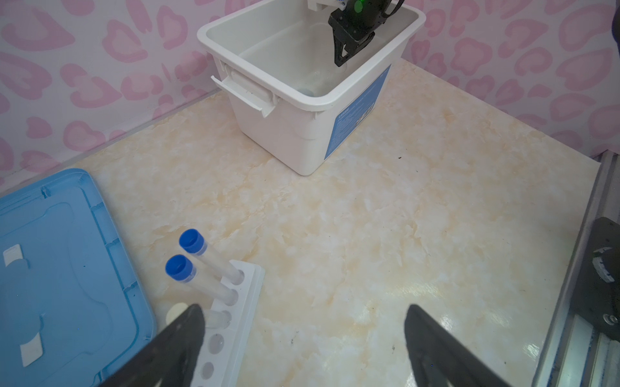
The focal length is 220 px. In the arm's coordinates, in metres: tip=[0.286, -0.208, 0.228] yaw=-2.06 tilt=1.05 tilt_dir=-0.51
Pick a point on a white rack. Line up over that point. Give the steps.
White rack: pixel (247, 287)
Going straight down, the gripper lands at: (292, 337)
Error right in the image ≈ -0.055 m
Error up in the image ≈ 0.046 m
Image right, in the arm's axes = (cos(yaw), sin(yaw)) = (cos(-2.06), sin(-2.06)) = (-0.470, -0.883)
Image up, in the arm's axes = (-sin(yaw), cos(yaw)) = (0.883, -0.470)
Move = error right × image right + error up × image up = -0.055 × (-0.470, -0.883) + 0.046 × (0.883, -0.470) = (0.066, 0.027) m
Goal = tip + move = (0.286, -0.208) + (0.066, 0.027) = (0.352, -0.181) m
Length of the move = √(0.066² + 0.027²) = 0.071 m
Lined up to begin with (within 0.02 m)? 0.071 ≥ 0.02, so no
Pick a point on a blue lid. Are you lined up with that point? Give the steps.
Blue lid: pixel (67, 268)
Going straight down, the gripper lands at: (292, 337)
Error right in the image ≈ -0.317 m
Error up in the image ≈ 0.078 m
Image right, in the arm's axes = (cos(yaw), sin(yaw)) = (cos(-2.06), sin(-2.06)) = (-0.470, -0.883)
Image up, in the arm's axes = (-sin(yaw), cos(yaw)) = (0.883, -0.470)
Move = error right × image right + error up × image up = -0.317 × (-0.470, -0.883) + 0.078 × (0.883, -0.470) = (0.218, 0.243) m
Goal = tip + move = (0.286, -0.208) + (0.218, 0.243) = (0.504, 0.035) m
Length of the move = √(0.218² + 0.243²) = 0.326 m
Lined up (within 0.02 m)? 0.326 ≥ 0.02, so no
